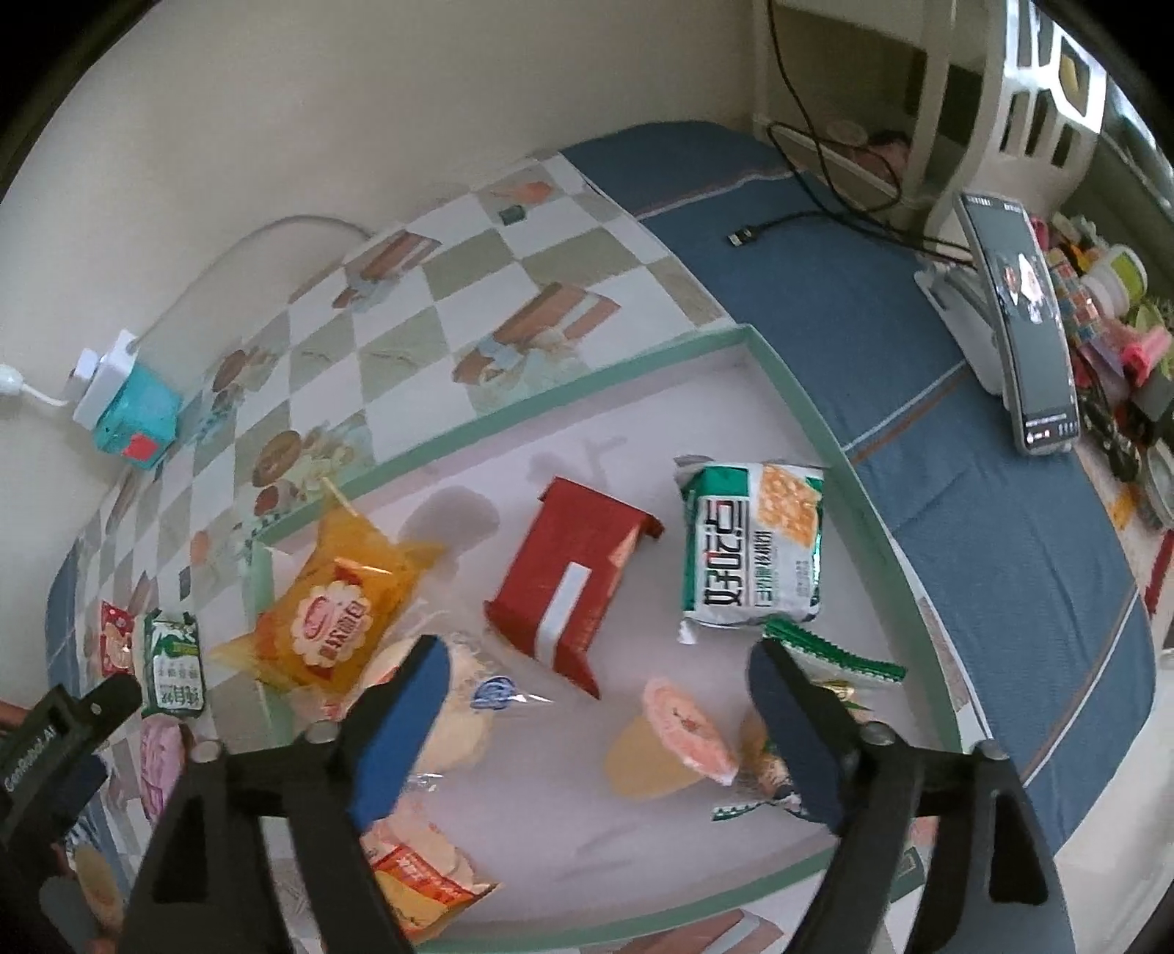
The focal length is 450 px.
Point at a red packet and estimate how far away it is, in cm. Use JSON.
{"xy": [560, 584], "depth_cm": 16.7}
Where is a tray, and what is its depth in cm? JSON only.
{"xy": [588, 866], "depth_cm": 15.1}
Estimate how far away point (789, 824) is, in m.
0.14
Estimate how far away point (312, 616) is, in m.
0.15
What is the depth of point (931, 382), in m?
0.20
